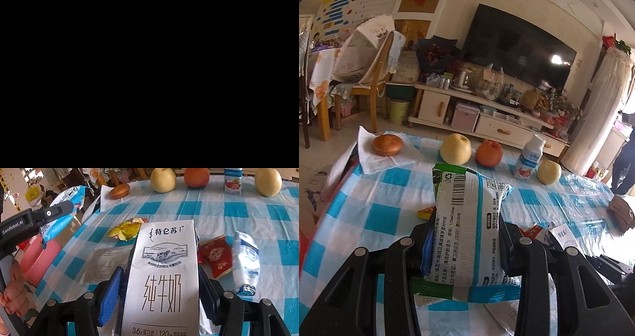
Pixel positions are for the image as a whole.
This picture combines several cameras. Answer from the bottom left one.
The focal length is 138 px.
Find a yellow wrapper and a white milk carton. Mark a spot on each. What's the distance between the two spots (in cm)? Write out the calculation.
Yellow wrapper: at (126, 231), depth ≈ 26.3 cm
White milk carton: at (162, 288), depth ≈ 9.0 cm
Offset across the image ≈ 7.7 cm
Depth offset = 26.3 - 9.0 = 17.3 cm
Total distance = √(offset across the image² + depth offset²) = √(7.7² + 17.3²) = 18.9 cm
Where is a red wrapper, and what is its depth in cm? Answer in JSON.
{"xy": [217, 255], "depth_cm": 18.5}
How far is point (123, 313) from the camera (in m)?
0.081
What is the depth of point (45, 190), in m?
2.439
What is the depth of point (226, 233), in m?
0.236
